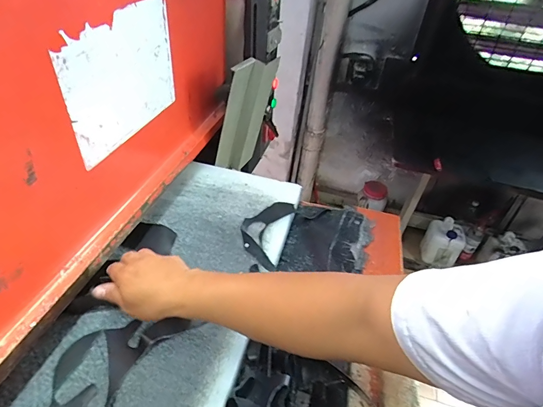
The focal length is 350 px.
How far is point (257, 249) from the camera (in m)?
0.642
